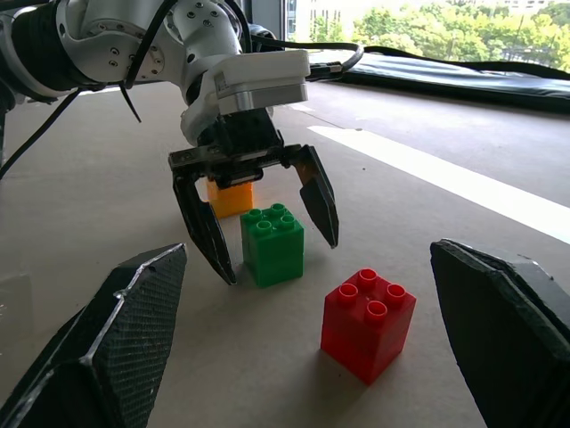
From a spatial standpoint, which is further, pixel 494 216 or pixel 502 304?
pixel 494 216

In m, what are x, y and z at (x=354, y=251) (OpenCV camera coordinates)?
(0.052, 0.025, 0.246)

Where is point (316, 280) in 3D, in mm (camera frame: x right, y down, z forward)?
(23, 41, 223)

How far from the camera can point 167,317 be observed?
0.284 ft

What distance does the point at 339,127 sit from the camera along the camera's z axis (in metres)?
0.466

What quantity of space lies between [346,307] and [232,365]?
64 millimetres

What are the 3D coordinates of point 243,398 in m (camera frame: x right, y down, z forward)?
(-0.017, 0.083, 0.157)

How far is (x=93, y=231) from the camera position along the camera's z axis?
272mm

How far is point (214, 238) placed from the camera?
0.212 meters

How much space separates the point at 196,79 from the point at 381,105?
1.281ft

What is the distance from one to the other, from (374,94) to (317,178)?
44.7cm

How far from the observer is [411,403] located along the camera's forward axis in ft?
0.501

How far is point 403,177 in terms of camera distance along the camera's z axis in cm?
33.6

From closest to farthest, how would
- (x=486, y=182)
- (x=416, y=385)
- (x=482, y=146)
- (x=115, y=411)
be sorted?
(x=115, y=411), (x=416, y=385), (x=486, y=182), (x=482, y=146)

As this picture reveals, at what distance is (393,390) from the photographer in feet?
0.521

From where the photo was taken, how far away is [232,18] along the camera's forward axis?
10.21 inches

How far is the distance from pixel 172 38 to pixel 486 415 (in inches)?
10.48

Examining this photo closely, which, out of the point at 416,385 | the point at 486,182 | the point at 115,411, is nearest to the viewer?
the point at 115,411

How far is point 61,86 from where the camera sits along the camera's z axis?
0.276 m

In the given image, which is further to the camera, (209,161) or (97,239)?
(97,239)

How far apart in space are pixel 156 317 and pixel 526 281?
0.255 feet

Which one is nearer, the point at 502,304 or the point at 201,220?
the point at 502,304

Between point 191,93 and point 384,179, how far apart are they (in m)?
0.192
